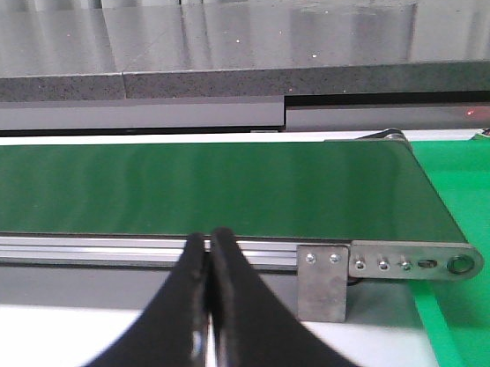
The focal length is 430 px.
[request] Would you say the metal bracket located at (322, 283) is left or right of the gripper?
Options: right | left
[reply] right
[request] up/down in my cam frame to face the metal bracket located at (322, 283)
Options: down | up
[reply] down
[request] Would a 30 centimeters advance of the TCP along its approach vector fall short of the metal bracket located at (322, 283)?
Options: Yes | No
[reply] No
